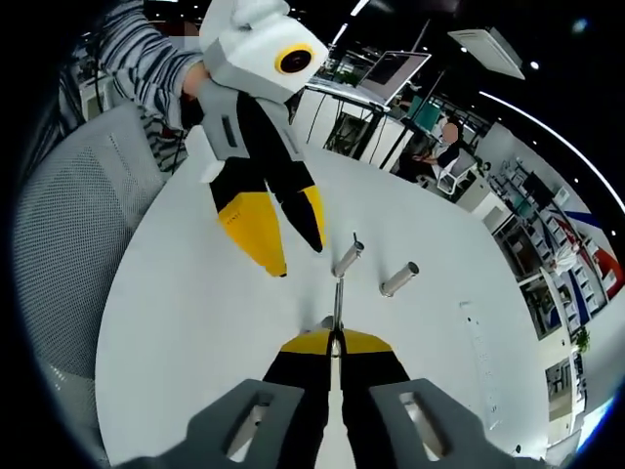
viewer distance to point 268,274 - 9.4 inches
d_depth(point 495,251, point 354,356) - 22.9 inches
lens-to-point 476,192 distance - 105.5 inches
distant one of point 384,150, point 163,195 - point 384,150
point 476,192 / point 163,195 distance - 146.7 inches
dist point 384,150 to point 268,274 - 80.1 inches
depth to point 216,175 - 3.8 inches
